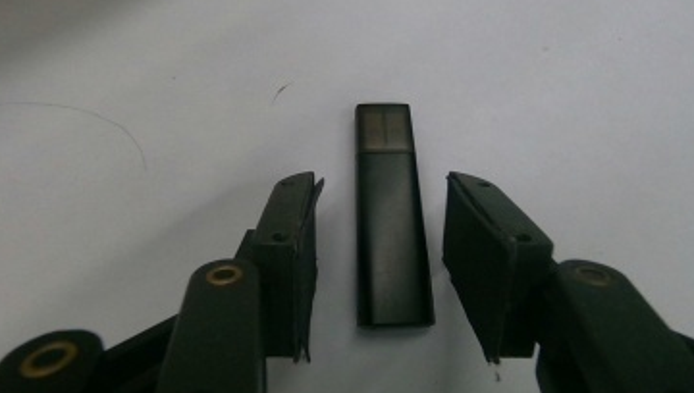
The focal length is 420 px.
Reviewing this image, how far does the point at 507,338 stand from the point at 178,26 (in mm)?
129

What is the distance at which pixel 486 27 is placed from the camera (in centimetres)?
13.8

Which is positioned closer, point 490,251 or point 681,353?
point 681,353

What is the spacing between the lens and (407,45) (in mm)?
134

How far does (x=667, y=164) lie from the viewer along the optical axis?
4.94 inches

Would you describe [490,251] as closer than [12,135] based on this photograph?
Yes

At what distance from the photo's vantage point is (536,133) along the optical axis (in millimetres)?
126

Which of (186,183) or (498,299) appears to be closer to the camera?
(498,299)

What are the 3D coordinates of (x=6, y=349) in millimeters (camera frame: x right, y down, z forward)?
(-82, 37, 100)

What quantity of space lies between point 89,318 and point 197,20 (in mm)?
94

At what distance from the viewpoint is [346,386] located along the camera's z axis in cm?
10.2

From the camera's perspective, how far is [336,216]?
0.115 metres

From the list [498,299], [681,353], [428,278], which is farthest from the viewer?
[428,278]

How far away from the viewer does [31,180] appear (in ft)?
0.372

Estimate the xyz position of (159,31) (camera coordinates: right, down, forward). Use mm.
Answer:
(-60, -53, 131)

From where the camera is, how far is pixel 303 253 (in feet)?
0.255

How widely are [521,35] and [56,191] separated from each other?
15.0cm

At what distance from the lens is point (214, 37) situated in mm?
131

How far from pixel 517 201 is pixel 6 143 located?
0.147 meters

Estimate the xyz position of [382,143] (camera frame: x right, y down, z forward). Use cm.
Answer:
(1.0, -1.5, 11.4)

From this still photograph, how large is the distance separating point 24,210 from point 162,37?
2.55 inches

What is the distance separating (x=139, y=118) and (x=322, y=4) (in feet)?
0.227

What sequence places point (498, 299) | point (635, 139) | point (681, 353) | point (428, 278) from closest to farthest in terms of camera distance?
point (681, 353) → point (498, 299) → point (428, 278) → point (635, 139)
